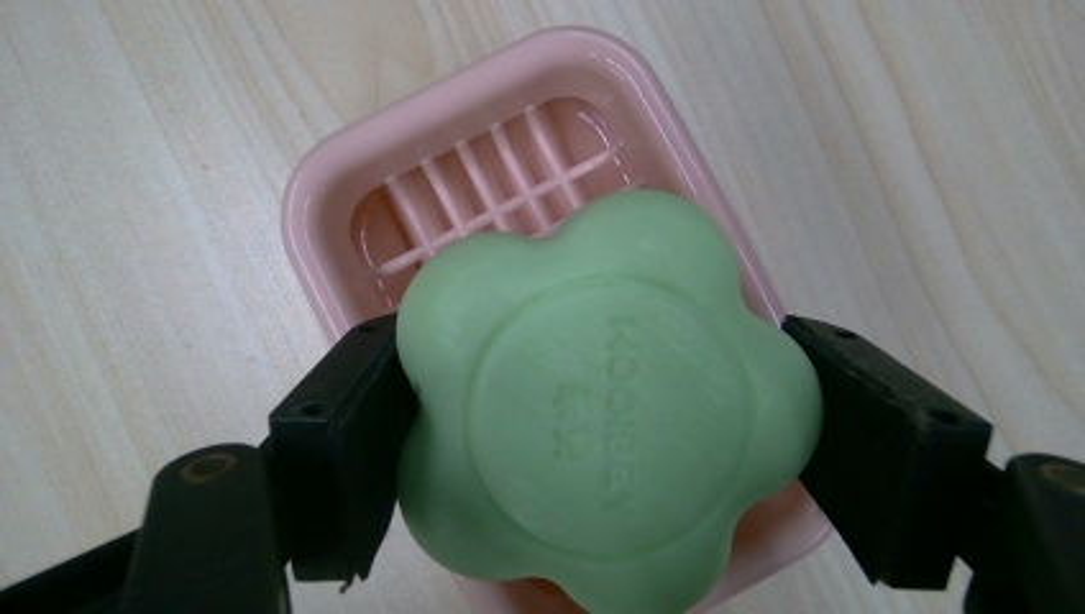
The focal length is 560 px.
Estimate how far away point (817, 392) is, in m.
0.08
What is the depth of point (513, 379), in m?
0.07
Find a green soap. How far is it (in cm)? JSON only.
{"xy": [620, 418], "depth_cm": 6.8}
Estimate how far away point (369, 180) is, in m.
0.12
